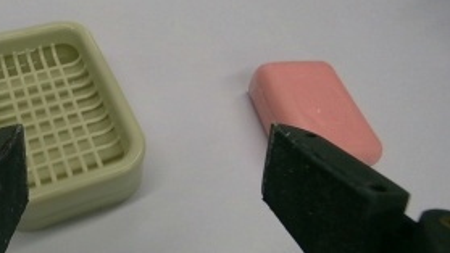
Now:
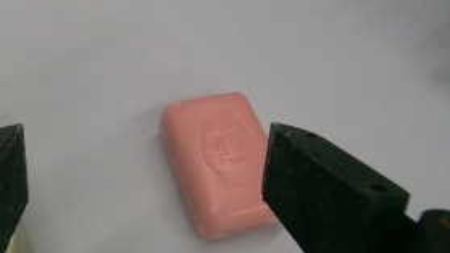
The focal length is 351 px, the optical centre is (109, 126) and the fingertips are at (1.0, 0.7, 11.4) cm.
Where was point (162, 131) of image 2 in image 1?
[252, 89]
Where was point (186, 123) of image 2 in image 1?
[280, 80]
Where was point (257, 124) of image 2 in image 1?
[343, 89]
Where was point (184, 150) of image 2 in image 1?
[279, 100]
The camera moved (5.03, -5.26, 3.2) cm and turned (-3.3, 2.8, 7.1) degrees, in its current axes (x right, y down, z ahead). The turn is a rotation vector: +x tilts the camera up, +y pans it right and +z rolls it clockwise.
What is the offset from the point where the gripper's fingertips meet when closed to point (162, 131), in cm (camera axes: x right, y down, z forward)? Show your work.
In image 1: (252, 89)
Lens distortion: small
With the camera's turn undone = (252, 89) rotated by (3.3, -2.8, -7.1) degrees = (227, 53)
Parallax in y = 53 - 131 = -78 px
Pixels from centre = 53 - 126 = -73 px
Depth = (focal length * move down - pixels from centre * move ahead) / parallax = (351 * (-5.26) - (-73) * 3.2) / (-78) = (-1846.26 - (-233.6)) / (-78) = -1612.66 / (-78) = 20.7 cm
Right of the camera = (x - centre x) * depth / focal length = (162 - 109) * 20.7 / 351 = 3.1 cm
Down from the camera = (y - centre y) * depth / focal length = (131 - 126) * 20.7 / 351 = 0.3 cm
Offset = (right, down, depth) - fingertips = (3.1, 0.3, 20.7) - (1.0, 0.7, 11.4) = (2.1, -0.4, 9.3) cm
Between the fingers? no
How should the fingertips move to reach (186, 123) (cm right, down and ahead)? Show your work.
In image 1: (280, 80)
Lens distortion: small
With the camera's turn undone = (280, 80) rotated by (3.3, -2.8, -7.1) degrees = (253, 41)
Parallax in y = 41 - 123 = -82 px
Pixels from centre = 41 - 126 = -85 px
Depth = (focal length * move down - pixels from centre * move ahead) / parallax = (351 * (-5.26) - (-85) * 3.2) / (-82) = (-1846.26 - (-272)) / (-82) = -1574.26 / (-82) = 19.2 cm
Right of the camera = (x - centre x) * depth / focal length = (186 - 109) * 19.2 / 351 = 4.2 cm
Down from the camera = (y - centre y) * depth / focal length = (123 - 126) * 19.2 / 351 = -0.2 cm
Offset = (right, down, depth) - fingertips = (4.2, -0.2, 19.2) - (1.0, 0.7, 11.4) = (3.2, -0.9, 7.8) cm
Between the fingers? no
